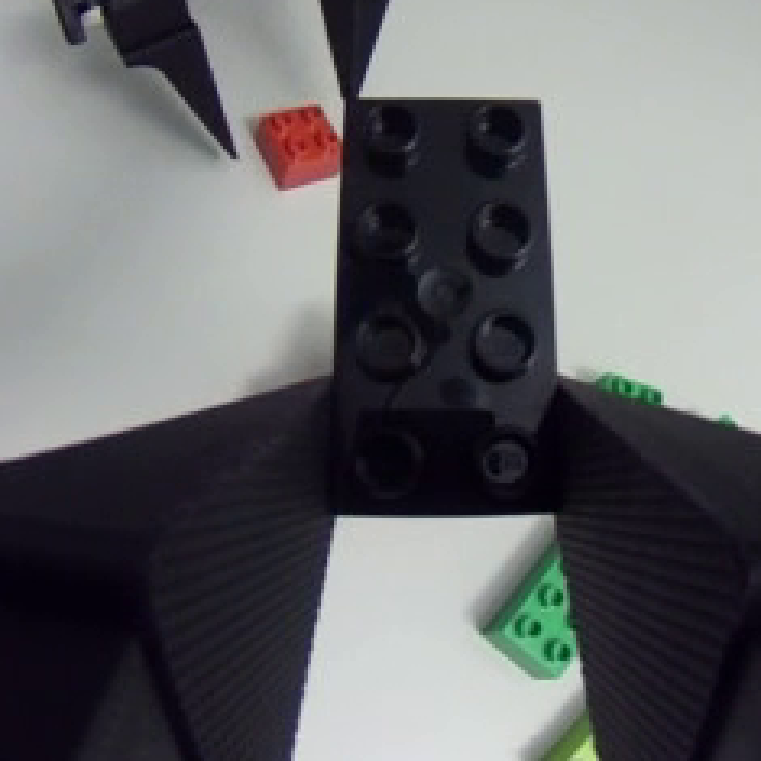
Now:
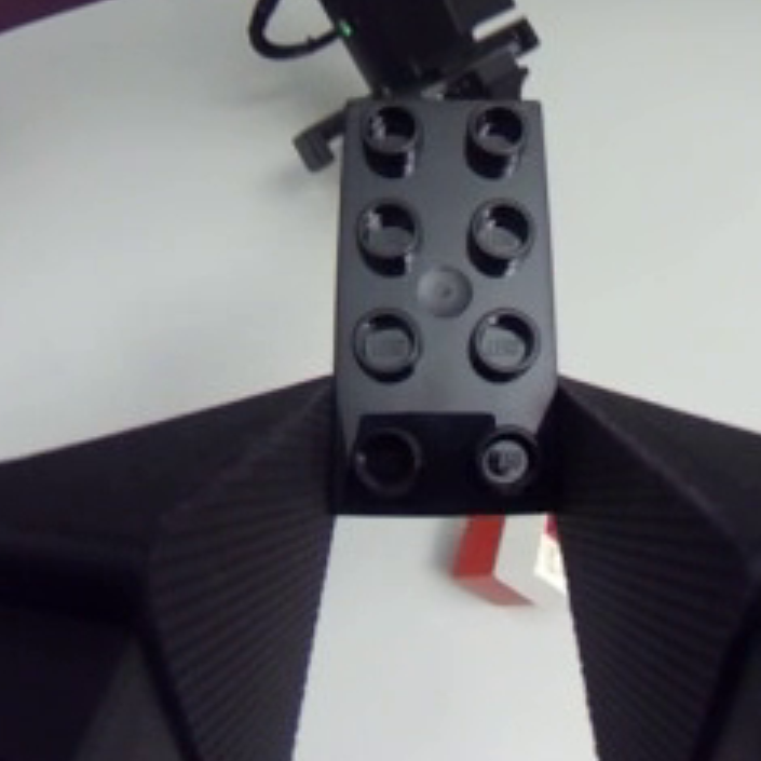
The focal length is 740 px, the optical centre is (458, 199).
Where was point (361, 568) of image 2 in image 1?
hidden
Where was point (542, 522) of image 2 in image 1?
hidden
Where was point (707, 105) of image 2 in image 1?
[579, 18]
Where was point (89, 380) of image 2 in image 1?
out of view
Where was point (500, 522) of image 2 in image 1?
hidden
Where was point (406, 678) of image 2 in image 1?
hidden
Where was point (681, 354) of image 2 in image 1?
hidden
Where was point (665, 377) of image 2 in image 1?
hidden
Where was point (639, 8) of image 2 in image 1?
out of view
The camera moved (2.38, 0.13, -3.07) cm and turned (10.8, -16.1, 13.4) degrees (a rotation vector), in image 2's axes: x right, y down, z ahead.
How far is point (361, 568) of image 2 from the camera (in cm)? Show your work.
In image 1: hidden, so can't triangulate
Depth by eye: about 27.6 cm
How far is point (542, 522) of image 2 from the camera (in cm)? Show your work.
In image 1: hidden, so can't triangulate
Depth by eye: about 24.6 cm
